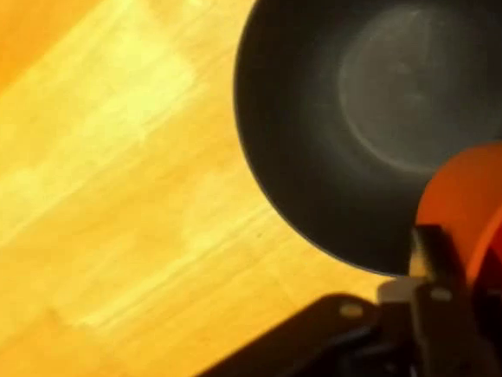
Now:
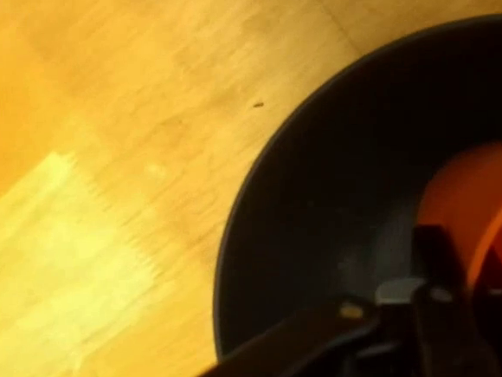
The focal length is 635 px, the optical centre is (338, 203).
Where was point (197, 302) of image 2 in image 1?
[223, 96]
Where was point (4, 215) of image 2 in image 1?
[89, 29]
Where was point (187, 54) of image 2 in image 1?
out of view
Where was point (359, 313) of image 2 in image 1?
on the gripper
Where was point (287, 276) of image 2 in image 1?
[279, 73]
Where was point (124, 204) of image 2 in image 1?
[172, 24]
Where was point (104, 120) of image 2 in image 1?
out of view
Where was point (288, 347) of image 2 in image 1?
on the gripper
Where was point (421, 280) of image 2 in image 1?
on the gripper
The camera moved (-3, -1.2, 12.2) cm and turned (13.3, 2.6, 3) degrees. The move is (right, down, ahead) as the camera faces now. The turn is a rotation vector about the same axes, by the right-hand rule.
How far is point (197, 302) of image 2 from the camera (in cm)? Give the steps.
In image 1: (223, 96)
Lens distortion: small
Without the rotation = (223, 96) rotated by (-13.3, -2.6, -3) degrees = (193, 251)
Shift in y = 251 - 302 = -51 px
Pixels from centre = 251 - 203 = 48 px
Depth = (focal length * move down - pixels from centre * move ahead) / shift = (635 * (-1.2) - 48 * 12.2) / (-51) = (-762 - 585.6) / (-51) = -1347.6 / (-51) = 26.4 cm
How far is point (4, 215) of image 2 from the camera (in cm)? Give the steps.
In image 1: (89, 29)
Lens distortion: small
Without the rotation = (89, 29) rotated by (-13.3, -2.6, -3) degrees = (59, 192)
Shift in x = 59 - 4 = 55 px
Pixels from centre = 59 - 338 = -279 px
Depth = (focal length * move right - pixels from centre * move ahead) / shift = (635 * (-3) - (-279) * 12.2) / 55 = (-1905 - (-3403.8)) / 55 = 1498.8 / 55 = 27.3 cm
